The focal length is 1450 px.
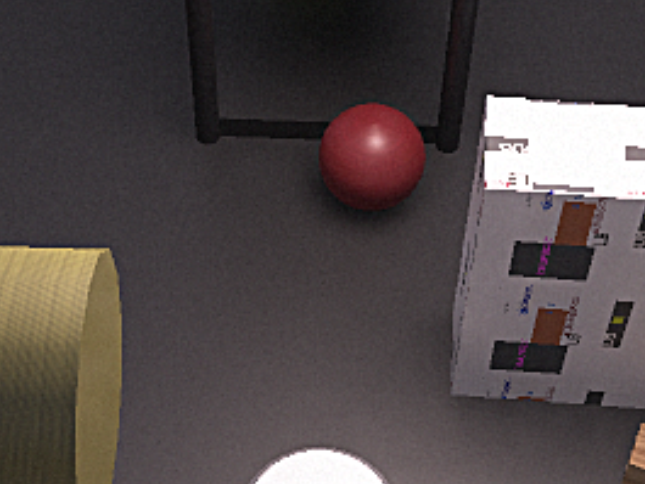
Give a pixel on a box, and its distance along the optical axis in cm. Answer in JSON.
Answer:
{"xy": [634, 254], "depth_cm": 71.6}

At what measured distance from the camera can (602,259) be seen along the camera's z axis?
721 millimetres

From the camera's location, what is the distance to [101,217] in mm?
912

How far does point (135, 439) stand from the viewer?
82.0 centimetres

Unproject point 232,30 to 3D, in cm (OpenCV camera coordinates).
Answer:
(-6.1, -14.4, 98.5)

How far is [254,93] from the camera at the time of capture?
95.1 centimetres

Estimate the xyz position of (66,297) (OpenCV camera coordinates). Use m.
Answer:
(-0.051, 0.011, 0.293)

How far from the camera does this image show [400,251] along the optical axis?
899 millimetres

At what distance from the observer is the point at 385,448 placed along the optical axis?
81.8 cm

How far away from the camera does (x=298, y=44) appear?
97.8cm

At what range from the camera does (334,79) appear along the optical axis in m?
0.960
